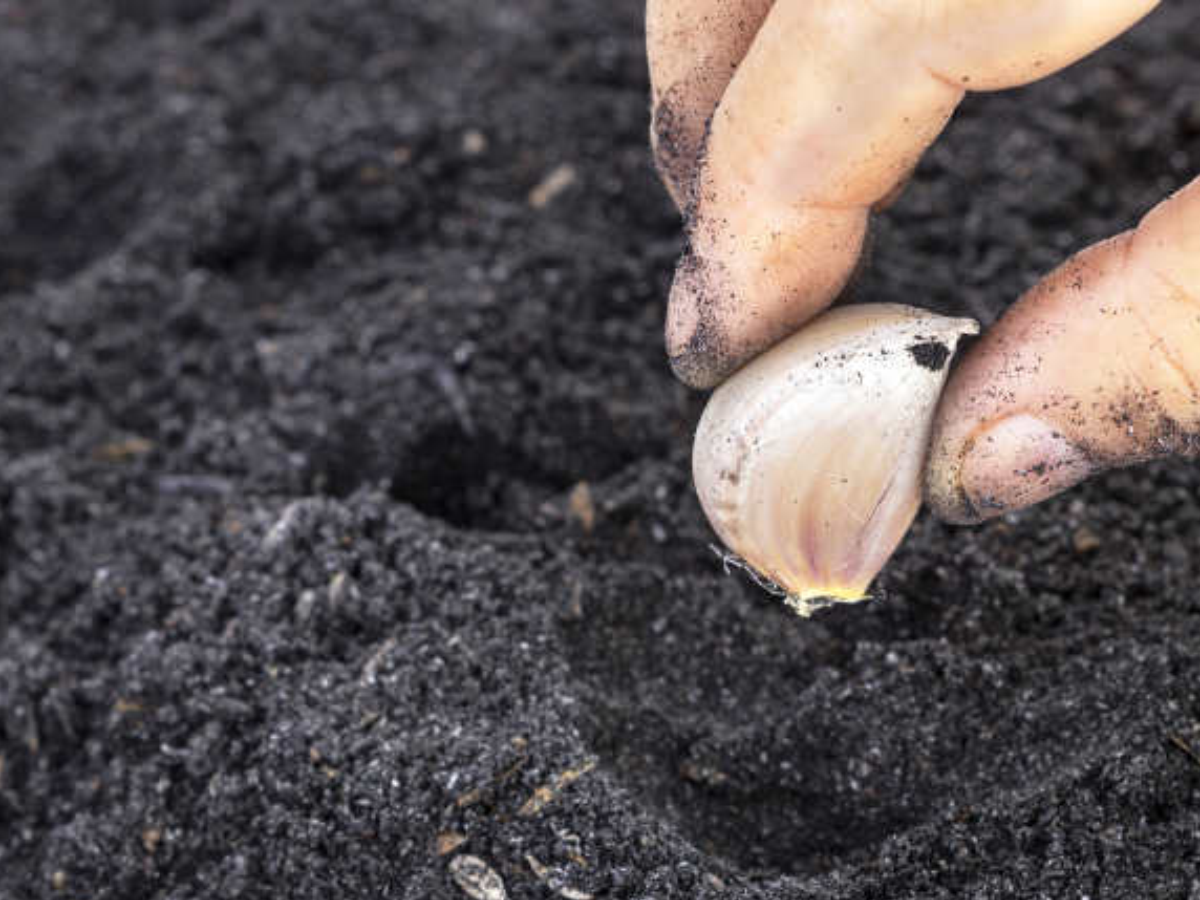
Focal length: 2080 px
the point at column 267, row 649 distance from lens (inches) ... 9.0
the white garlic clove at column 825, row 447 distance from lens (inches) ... 8.0
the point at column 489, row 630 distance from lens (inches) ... 8.9
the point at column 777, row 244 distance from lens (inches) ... 8.1
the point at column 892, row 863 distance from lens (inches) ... 8.2
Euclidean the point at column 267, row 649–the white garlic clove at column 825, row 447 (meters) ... 0.068
